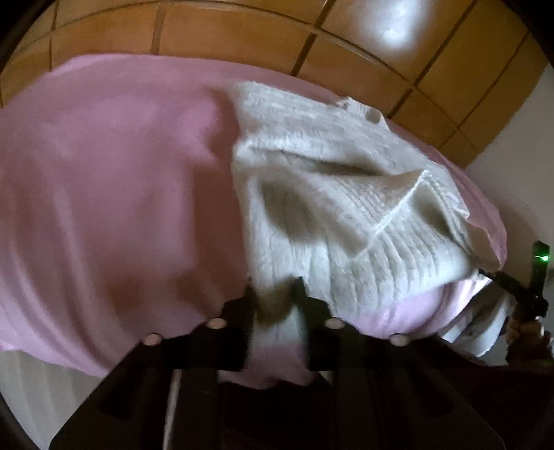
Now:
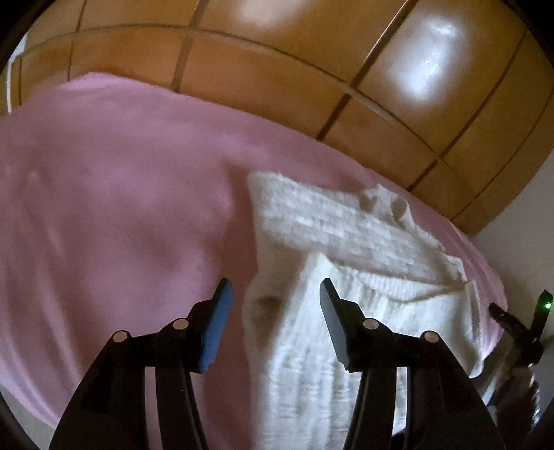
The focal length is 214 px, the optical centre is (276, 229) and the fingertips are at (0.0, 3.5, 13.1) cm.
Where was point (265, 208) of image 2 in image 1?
[244, 100]
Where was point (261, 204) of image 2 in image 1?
[241, 98]
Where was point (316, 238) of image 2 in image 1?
[290, 115]
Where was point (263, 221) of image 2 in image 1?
[243, 108]
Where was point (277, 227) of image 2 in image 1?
[255, 110]
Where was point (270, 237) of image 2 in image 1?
[250, 115]
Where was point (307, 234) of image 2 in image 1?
[281, 113]
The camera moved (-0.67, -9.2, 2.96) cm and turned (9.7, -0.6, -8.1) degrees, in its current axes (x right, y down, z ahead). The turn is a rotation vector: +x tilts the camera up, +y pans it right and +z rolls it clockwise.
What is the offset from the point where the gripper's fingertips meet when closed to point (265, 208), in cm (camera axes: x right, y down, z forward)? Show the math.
In image 1: (244, 100)
Lens distortion: too large to triangulate
Estimated depth ≈ 21.3 cm
Right of the camera = (x − centre x) × depth / focal length = (265 − 276) × 21.3 / 214 = -1.1 cm
Down from the camera = (y − centre y) × depth / focal length = (208 − 229) × 21.3 / 214 = -2.1 cm
Offset = (right, down, depth) − fingertips = (-1.1, -2.1, 21.3) − (0.0, 3.5, 13.1) = (-1.1, -5.6, 8.2) cm
Between the fingers? no
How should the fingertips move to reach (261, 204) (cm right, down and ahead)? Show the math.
In image 1: (241, 98)
Lens distortion: too large to triangulate
Estimated depth ≈ 21.5 cm
Right of the camera = (x − centre x) × depth / focal length = (261 − 276) × 21.5 / 214 = -1.5 cm
Down from the camera = (y − centre y) × depth / focal length = (204 − 229) × 21.5 / 214 = -2.5 cm
Offset = (right, down, depth) − fingertips = (-1.5, -2.5, 21.5) − (0.0, 3.5, 13.1) = (-1.5, -6.0, 8.4) cm
Between the fingers? no
